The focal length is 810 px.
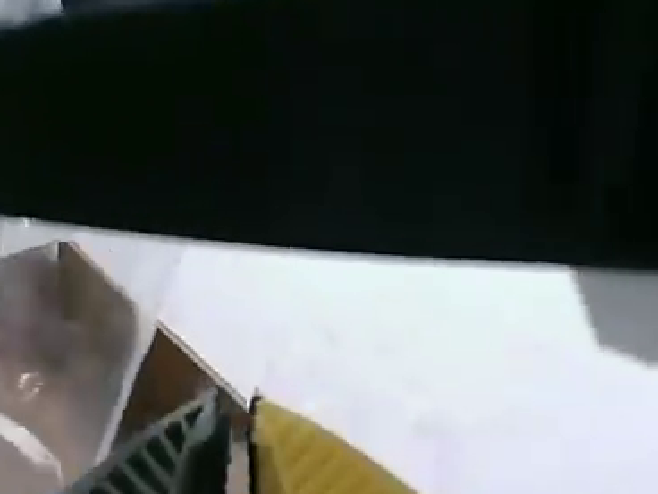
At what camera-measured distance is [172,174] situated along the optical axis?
0.203ft

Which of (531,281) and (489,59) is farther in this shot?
(531,281)

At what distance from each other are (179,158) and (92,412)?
30.3cm

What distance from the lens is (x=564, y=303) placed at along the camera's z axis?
0.458 metres

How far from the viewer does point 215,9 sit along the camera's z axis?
5.6cm

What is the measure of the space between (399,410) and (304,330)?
0.066m

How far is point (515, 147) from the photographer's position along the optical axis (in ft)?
0.190

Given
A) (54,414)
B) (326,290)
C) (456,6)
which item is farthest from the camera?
(326,290)

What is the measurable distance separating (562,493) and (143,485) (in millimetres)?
279

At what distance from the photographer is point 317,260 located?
459 mm

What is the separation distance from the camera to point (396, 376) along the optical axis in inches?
15.24

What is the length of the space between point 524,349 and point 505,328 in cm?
1.7

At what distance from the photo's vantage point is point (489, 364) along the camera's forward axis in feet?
1.326

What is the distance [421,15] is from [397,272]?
1.334 ft

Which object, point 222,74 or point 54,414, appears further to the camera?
point 54,414

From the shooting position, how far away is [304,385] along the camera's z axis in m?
0.372

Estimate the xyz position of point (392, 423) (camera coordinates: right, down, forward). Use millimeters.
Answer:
(28, 78, 361)

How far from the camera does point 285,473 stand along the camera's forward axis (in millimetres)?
109

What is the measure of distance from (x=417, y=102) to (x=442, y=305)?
38.9 centimetres

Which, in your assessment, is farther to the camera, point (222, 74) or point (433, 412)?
point (433, 412)

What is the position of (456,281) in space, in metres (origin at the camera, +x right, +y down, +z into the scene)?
(0.072, 0.020, 0.460)

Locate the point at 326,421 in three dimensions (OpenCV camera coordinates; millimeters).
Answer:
(-1, 77, 356)

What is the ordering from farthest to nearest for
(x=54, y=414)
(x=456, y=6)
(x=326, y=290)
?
(x=326, y=290) > (x=54, y=414) > (x=456, y=6)
